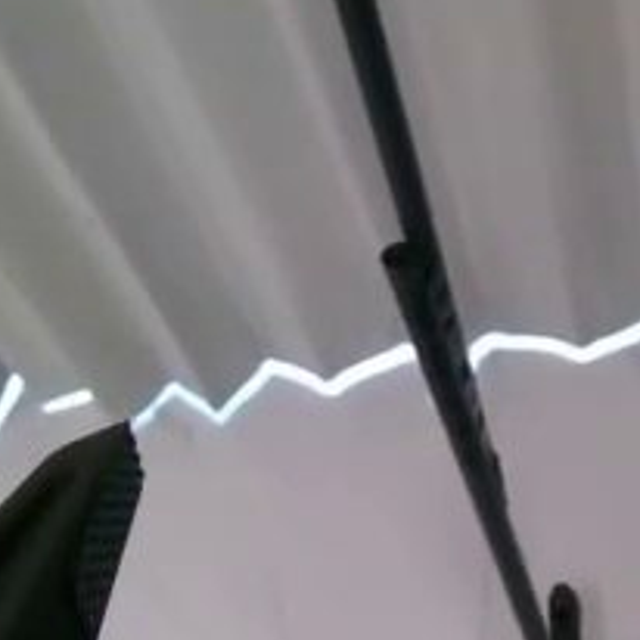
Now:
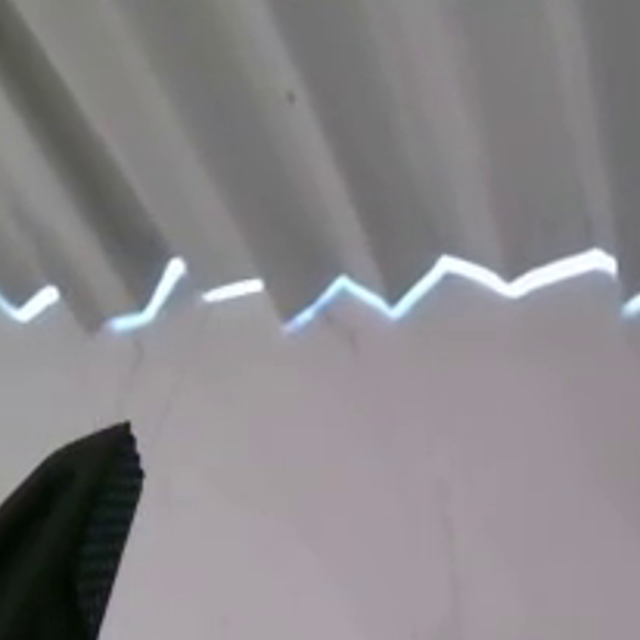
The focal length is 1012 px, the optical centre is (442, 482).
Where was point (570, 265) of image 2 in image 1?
[382, 361]
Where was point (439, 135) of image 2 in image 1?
[240, 241]
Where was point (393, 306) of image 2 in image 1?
[218, 409]
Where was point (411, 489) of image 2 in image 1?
[243, 572]
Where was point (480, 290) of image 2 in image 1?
[302, 390]
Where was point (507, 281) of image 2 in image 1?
[326, 379]
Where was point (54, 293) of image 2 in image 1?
out of view
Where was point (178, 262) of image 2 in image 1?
[16, 377]
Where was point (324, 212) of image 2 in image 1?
[145, 320]
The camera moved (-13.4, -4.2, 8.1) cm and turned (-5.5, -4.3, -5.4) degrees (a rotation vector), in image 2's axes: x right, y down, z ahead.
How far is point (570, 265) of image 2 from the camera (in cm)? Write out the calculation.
In image 1: (382, 361)
Lens distortion: small
Corrected for the turn = (382, 361) rotated by (5.5, 4.3, 5.4) degrees = (474, 260)
Disparity in x = 474 - 570 = -96 px
Pixels from centre = 474 - 442 = 32 px
Depth = (focal length · move right - pixels from centre · move ahead) / disparity = (1012 · (-13.4) - 32 · 8.1) / (-96) = (-13560.8 - 259.2) / (-96) = -13820 / (-96) = 144.0 cm
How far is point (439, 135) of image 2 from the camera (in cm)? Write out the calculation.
In image 1: (240, 241)
Lens distortion: small
Corrected for the turn = (240, 241) rotated by (5.5, 4.3, 5.4) degrees = (342, 124)
Disparity in x = 342 - 439 = -97 px
Pixels from centre = 342 - 442 = -100 px
Depth = (focal length · move right - pixels from centre · move ahead) / disparity = (1012 · (-13.4) - (-100) · 8.1) / (-97) = (-13560.8 - (-810)) / (-97) = -12750.8 / (-97) = 131.5 cm
